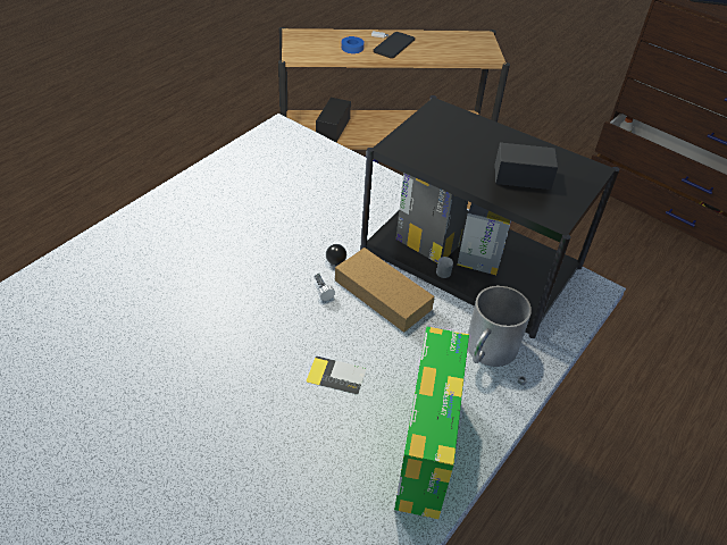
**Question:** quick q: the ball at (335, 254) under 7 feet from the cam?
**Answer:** yes

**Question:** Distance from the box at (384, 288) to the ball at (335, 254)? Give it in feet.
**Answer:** 0.4

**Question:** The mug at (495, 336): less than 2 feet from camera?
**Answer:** no

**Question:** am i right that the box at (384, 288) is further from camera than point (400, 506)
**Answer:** yes

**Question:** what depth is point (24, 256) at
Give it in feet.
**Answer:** 8.5

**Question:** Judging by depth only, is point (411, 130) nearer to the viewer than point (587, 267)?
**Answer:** yes

